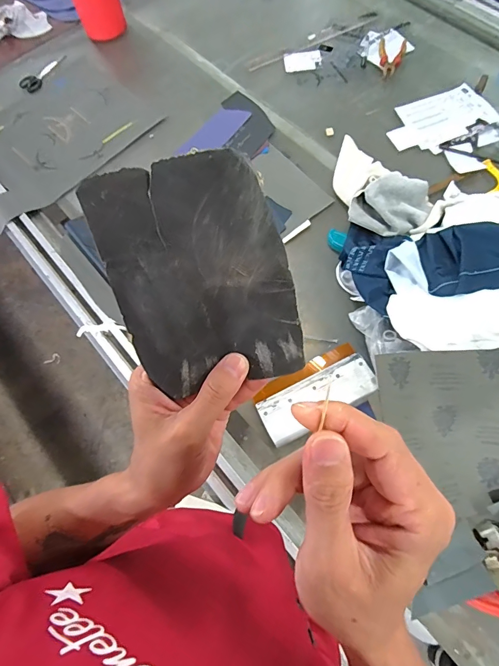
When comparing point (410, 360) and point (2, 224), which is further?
point (2, 224)

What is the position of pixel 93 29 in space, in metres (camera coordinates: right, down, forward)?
(-0.493, -0.960, 1.197)

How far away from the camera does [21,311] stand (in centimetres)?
173.7

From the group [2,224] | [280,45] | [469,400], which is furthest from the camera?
[280,45]

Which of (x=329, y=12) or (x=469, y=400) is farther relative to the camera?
(x=329, y=12)

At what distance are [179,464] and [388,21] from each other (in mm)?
1464

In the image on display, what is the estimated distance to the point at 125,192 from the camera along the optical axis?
217 mm

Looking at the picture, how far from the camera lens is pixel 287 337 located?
9.80 inches

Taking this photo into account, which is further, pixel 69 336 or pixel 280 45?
pixel 69 336

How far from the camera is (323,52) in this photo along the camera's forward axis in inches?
43.94

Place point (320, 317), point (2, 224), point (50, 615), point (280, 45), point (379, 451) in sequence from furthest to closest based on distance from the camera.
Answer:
point (280, 45), point (2, 224), point (320, 317), point (50, 615), point (379, 451)

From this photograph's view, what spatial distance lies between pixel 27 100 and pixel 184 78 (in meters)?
0.47

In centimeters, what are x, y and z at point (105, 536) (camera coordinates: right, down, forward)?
(-12.0, 17.0, 31.6)

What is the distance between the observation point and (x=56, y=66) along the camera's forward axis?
1180mm

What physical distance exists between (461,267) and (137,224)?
2.066ft

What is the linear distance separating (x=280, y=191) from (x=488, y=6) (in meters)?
0.89

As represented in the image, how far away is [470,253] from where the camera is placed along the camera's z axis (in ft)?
2.22

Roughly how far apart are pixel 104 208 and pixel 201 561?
301 millimetres

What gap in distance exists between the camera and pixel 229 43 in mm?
1169

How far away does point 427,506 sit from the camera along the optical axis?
0.17 m

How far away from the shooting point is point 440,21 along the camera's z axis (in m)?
1.19

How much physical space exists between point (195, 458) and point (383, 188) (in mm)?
788

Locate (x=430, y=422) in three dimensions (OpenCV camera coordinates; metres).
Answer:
(0.297, 0.146, 0.620)
